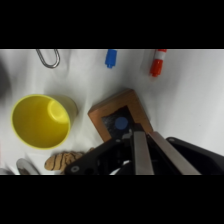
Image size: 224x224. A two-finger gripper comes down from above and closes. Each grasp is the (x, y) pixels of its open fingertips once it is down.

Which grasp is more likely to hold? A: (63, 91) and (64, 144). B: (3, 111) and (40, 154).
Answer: A

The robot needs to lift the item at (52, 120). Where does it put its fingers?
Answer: [[32, 93], [66, 140]]

